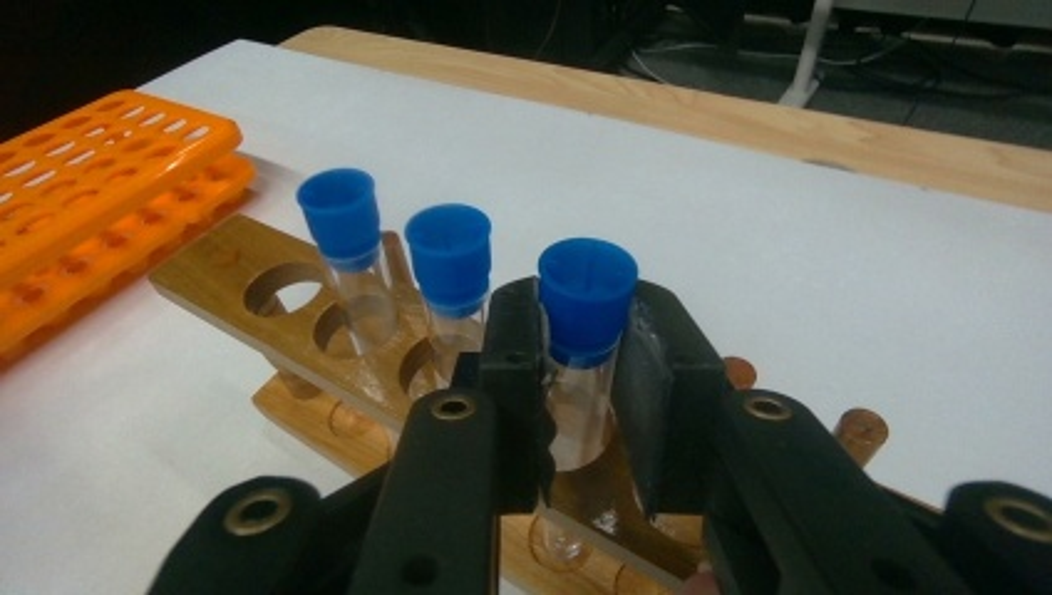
> In three-dimensional space, how far apart are the orange rack at pixel x=125, y=174 and the blue cap at pixel x=589, y=271? Tell me briefly.
315 millimeters or so.
> Width of the blue cap at pixel x=589, y=271 please. Answer in a sentence.
My estimate is 13 millimeters.
> Work out how long the blue cap at pixel x=589, y=271 is. Tell me briefly.
Roughly 19 millimeters.
> Compute the depth of the blue cap at pixel x=589, y=271 in camera coordinates. Tell me briefly.
Somewhere near 77 millimeters.
> Would you say the blue-capped test tube at pixel x=338, y=192 or the orange rack is farther from the camera? Tell me briefly.
Probably the orange rack.
